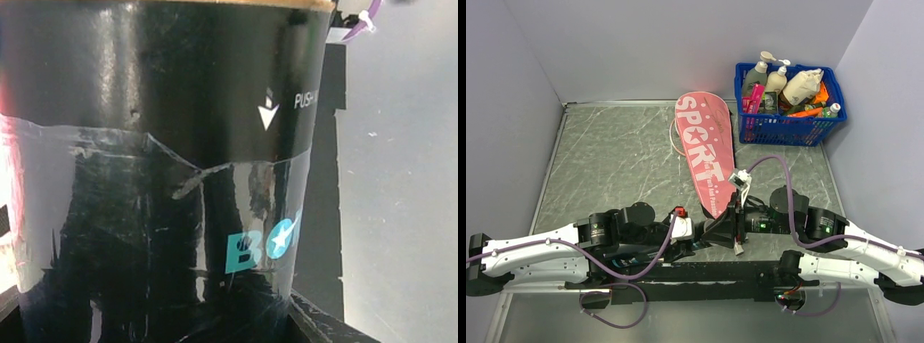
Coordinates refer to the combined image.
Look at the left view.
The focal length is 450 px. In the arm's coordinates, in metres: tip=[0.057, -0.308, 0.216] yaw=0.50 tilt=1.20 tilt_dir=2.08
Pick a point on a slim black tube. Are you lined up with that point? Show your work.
Slim black tube: at (146, 239)
Where the gripper would land if lowered straight down: (161, 282)
Offset right in the picture ≈ 0.002 m
Offset up in the picture ≈ -0.008 m, after correcting for the viewing angle (in raw pixels, the point is above the landing spot)
Picture right, in the arm's axes = (cos(yaw), sin(yaw)) = (cos(0.50), sin(0.50)) = (0.878, 0.479)
Picture up, in the arm's axes = (-sin(yaw), cos(yaw)) = (-0.479, 0.878)
Move = offset right · picture right + offset up · picture up = 0.002 · (0.878, 0.479) + (-0.008) · (-0.479, 0.878) = (0.006, -0.006) m
New position = tip + move = (0.057, -0.308) + (0.006, -0.006) = (0.063, -0.314) m
Length of the move = √(0.006² + (-0.006)²) = 0.008 m
Lined up (within 0.02 m)? 0.008 < 0.02, so yes
